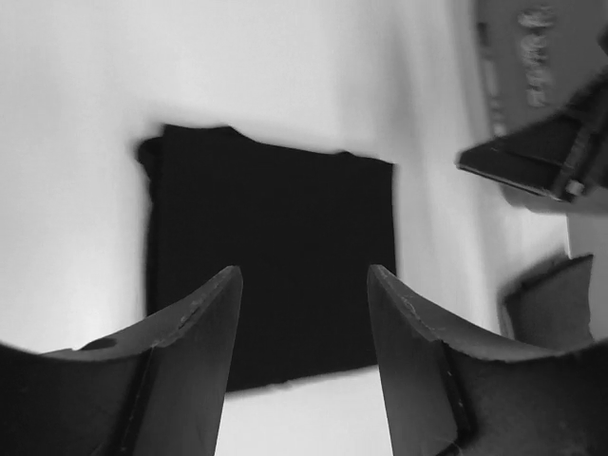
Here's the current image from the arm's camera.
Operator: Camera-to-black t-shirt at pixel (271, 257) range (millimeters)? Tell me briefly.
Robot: I'd say 350 mm.
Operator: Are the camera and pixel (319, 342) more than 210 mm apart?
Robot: yes
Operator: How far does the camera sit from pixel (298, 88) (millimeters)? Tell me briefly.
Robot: It's 376 mm away.
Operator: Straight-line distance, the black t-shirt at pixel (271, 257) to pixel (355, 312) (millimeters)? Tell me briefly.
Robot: About 121 mm apart.
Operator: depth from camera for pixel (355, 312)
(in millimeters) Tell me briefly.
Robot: The depth is 405 mm.
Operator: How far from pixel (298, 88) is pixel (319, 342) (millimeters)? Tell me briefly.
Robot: It's about 260 mm.
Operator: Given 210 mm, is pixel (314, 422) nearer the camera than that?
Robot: no
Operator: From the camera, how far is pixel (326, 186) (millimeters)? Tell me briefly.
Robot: It's roughly 383 mm from the lens.
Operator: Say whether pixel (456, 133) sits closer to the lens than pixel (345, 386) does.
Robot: no
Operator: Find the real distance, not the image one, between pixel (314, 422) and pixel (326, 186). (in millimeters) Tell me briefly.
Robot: Roughly 249 mm in a straight line.
